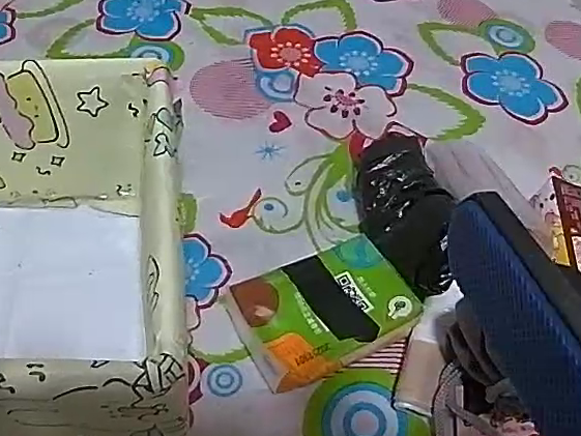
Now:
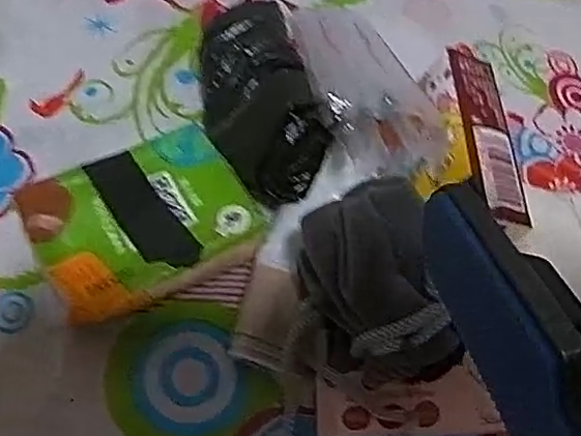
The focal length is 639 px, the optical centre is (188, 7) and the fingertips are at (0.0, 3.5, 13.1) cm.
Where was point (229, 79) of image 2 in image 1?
[385, 200]
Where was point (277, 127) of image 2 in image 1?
[434, 240]
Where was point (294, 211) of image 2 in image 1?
[440, 300]
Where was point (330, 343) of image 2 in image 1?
[467, 394]
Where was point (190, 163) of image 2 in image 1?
[364, 265]
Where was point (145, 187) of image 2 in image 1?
[332, 284]
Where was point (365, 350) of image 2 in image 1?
[498, 396]
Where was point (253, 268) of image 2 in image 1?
[408, 343]
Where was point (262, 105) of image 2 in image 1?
[419, 222]
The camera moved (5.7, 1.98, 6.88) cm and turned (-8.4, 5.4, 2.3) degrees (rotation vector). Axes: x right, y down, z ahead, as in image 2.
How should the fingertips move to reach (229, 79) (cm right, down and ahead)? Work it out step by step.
Match in image 1: (385, 200)
Lens distortion: too large to triangulate
Depth by eye ≈ 24.7 cm
Right of the camera = (x − centre x) × depth / focal length = (229 − 188) × 24.7 / 639 = 1.6 cm
Down from the camera = (y − centre y) × depth / focal length = (79 − 7) × 24.7 / 639 = 2.8 cm
From the fingertips = (right, down, depth) − fingertips = (1.6, 2.8, 24.7) − (0.0, 3.5, 13.1) = (1.6, -0.7, 11.6) cm
Between the fingers? no
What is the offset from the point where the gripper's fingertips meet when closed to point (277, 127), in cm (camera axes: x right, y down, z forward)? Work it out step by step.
Match in image 1: (434, 240)
Lens distortion: too large to triangulate
Depth by eye ≈ 20.5 cm
Right of the camera = (x − centre x) × depth / focal length = (277 − 188) × 20.5 / 639 = 2.9 cm
Down from the camera = (y − centre y) × depth / focal length = (127 − 7) × 20.5 / 639 = 3.8 cm
From the fingertips = (right, down, depth) − fingertips = (2.9, 3.8, 20.5) − (0.0, 3.5, 13.1) = (2.9, 0.3, 7.4) cm
Between the fingers? no
